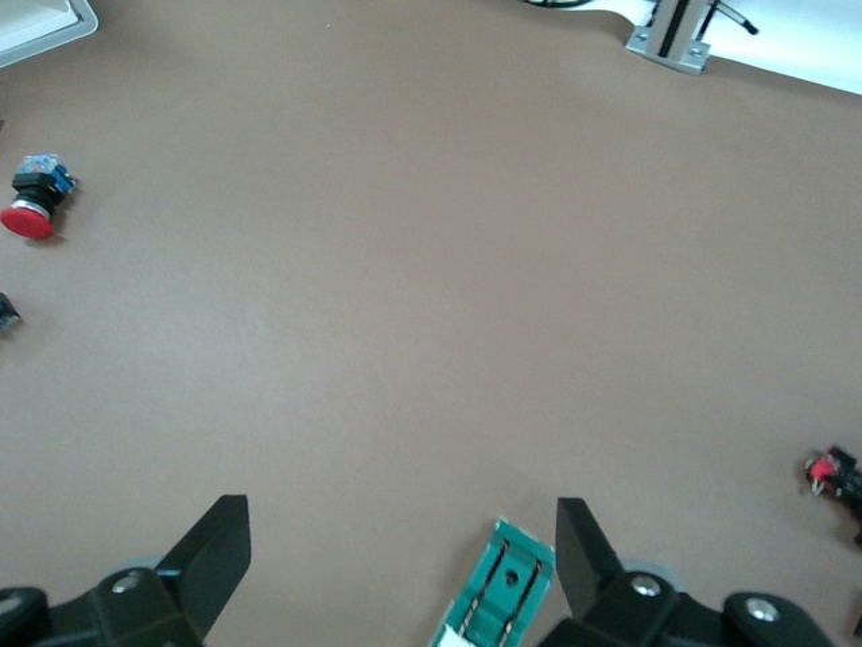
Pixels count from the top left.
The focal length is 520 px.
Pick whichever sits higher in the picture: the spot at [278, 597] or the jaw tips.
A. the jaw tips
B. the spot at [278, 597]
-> A. the jaw tips
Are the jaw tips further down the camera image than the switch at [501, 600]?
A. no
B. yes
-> A. no
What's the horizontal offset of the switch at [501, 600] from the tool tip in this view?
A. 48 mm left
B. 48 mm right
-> B. 48 mm right
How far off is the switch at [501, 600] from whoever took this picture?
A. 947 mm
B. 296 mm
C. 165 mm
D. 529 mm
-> B. 296 mm
